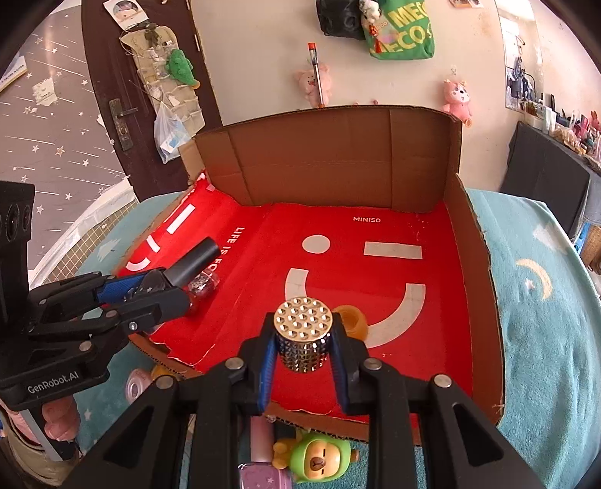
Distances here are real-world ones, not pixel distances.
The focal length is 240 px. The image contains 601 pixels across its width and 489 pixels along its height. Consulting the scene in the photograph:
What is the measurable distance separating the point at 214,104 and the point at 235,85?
0.195 m

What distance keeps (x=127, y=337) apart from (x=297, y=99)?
139.8cm

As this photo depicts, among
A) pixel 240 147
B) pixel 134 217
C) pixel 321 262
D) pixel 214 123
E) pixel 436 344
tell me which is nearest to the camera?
pixel 436 344

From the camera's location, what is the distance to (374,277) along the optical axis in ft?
0.734

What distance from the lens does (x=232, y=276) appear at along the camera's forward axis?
0.256 meters

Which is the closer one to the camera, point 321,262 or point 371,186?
point 321,262

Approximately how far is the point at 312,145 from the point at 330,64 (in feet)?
3.623

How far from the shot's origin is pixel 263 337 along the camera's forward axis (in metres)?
0.093

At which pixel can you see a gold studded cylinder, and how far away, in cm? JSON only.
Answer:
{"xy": [303, 335], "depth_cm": 9.0}

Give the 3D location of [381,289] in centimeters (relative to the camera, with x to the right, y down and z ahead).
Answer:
(7.7, 4.2, 21.0)

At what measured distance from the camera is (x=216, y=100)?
127.0 cm

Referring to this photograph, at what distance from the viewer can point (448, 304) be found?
0.169 m

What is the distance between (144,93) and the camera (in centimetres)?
76.5

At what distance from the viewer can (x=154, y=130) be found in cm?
88.9

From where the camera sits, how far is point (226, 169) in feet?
1.110

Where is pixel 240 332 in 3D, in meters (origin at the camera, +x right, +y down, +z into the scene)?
(-0.055, 0.080, 0.200)

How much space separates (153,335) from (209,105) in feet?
4.853

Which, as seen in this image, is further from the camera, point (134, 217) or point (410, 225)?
point (134, 217)
